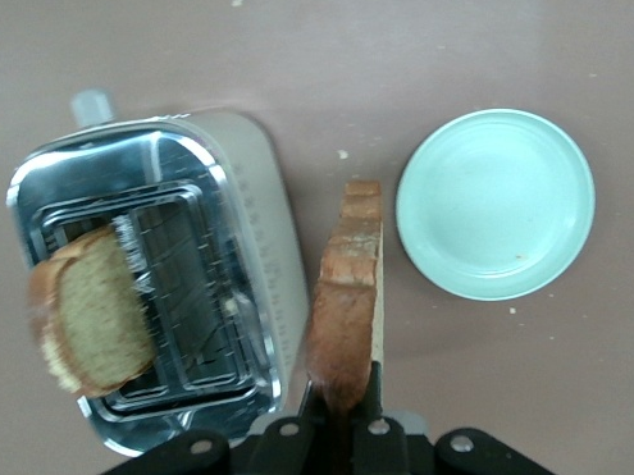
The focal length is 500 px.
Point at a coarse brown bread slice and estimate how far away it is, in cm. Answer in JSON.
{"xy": [89, 329], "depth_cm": 32.2}
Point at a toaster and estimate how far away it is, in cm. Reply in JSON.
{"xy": [188, 186], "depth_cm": 32.8}
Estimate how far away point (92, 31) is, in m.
0.477
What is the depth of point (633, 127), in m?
0.506
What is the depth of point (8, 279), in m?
0.529
